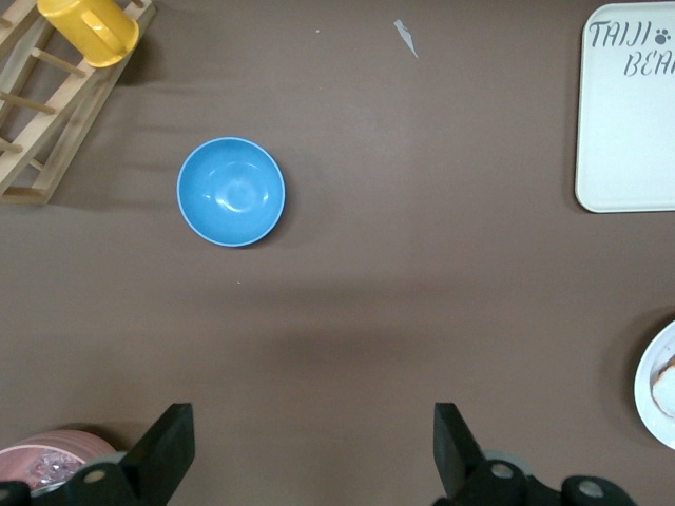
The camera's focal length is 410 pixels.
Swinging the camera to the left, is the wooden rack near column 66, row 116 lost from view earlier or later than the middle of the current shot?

Later

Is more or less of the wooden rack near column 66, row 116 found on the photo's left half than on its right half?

More

